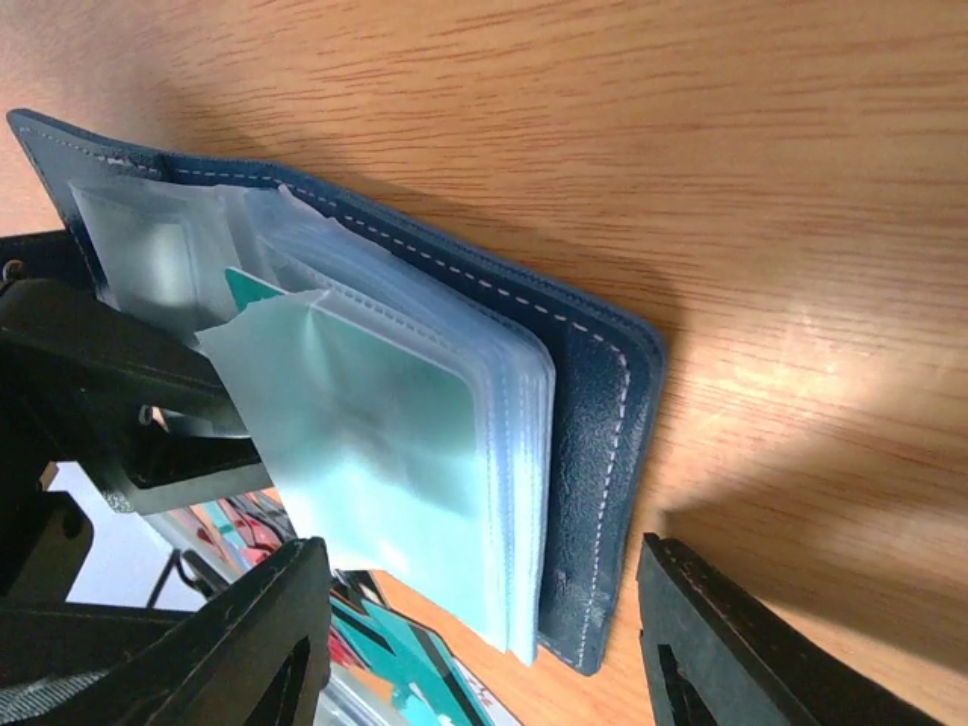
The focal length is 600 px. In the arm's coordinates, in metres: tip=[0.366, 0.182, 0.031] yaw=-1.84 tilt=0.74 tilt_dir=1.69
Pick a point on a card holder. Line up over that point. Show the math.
Card holder: at (607, 351)
Going straight down, the gripper lands at: (509, 542)
Error right in the picture ≈ 0.008 m
Error up in the picture ≈ 0.039 m
Picture right, in the arm's axes = (cos(yaw), sin(yaw)) = (cos(-1.84), sin(-1.84)) = (-0.266, -0.964)
Picture up, in the arm's axes = (-sin(yaw), cos(yaw)) = (0.964, -0.266)
Move = error right × picture right + error up × picture up = 0.008 × (-0.266, -0.964) + 0.039 × (0.964, -0.266) = (0.035, -0.018) m
Target = tip + move = (0.366, 0.182) + (0.035, -0.018) = (0.401, 0.164) m
Distance to move = √(0.035² + (-0.018)²) = 0.039 m
Lined up before moving (within 0.02 m)? 0.039 ≥ 0.02, so no
